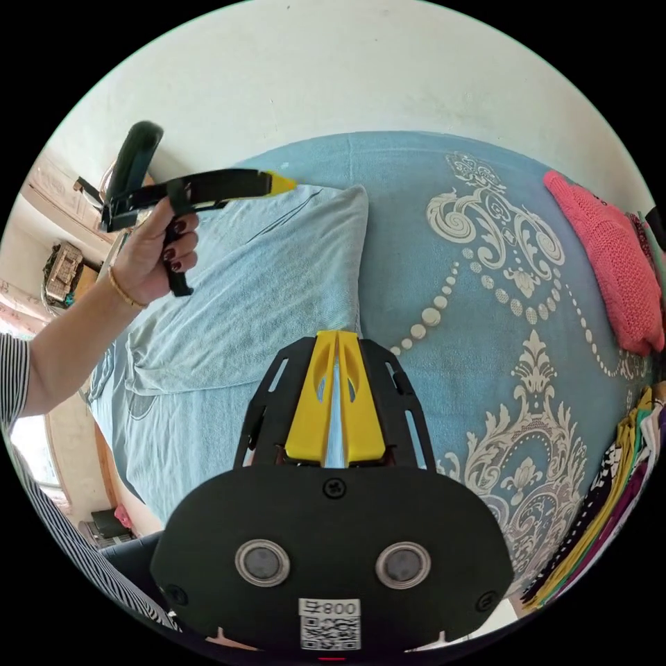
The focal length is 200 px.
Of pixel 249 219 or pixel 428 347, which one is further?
pixel 249 219

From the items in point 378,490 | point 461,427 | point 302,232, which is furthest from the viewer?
point 302,232

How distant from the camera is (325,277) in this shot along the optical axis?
25.2 centimetres

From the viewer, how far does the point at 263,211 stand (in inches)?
13.04

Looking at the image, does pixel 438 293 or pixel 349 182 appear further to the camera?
pixel 349 182

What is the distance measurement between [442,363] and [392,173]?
0.356 metres

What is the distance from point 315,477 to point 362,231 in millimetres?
284

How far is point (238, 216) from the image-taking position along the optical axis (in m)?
0.349

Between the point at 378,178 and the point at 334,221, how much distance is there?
5.88 inches

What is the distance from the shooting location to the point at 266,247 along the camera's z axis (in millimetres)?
298

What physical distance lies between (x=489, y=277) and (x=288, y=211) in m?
0.352

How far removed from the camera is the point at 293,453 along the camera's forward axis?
0.059 meters

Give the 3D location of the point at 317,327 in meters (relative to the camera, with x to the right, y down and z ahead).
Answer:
(-0.024, -0.014, 0.242)

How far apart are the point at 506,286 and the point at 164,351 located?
2.002 ft

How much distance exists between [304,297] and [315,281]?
2.7 centimetres

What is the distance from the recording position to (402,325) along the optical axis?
0.749ft

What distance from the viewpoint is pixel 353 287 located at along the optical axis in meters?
0.238

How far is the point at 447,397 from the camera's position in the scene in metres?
0.196

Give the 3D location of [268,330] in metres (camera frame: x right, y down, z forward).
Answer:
(-0.095, -0.010, 0.262)

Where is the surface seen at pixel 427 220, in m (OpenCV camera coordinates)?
(0.143, -0.184, 0.252)

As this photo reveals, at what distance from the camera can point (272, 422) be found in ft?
0.221

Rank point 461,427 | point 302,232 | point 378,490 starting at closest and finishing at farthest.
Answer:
point 378,490 < point 461,427 < point 302,232
